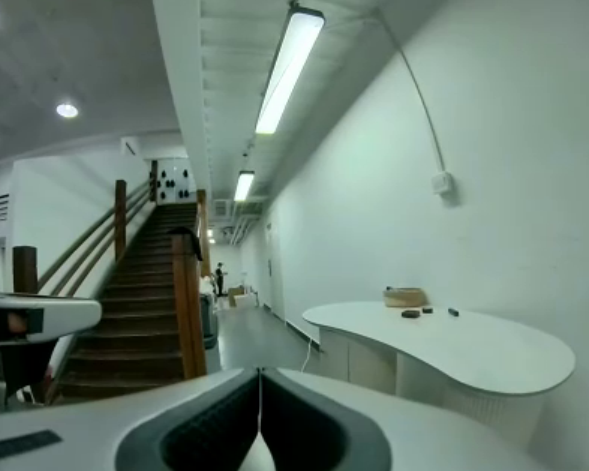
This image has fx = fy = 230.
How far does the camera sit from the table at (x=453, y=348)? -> Around 55.3 centimeters.
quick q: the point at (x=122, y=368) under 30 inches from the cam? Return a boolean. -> False
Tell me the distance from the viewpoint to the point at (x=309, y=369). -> Around 201.8 centimeters.
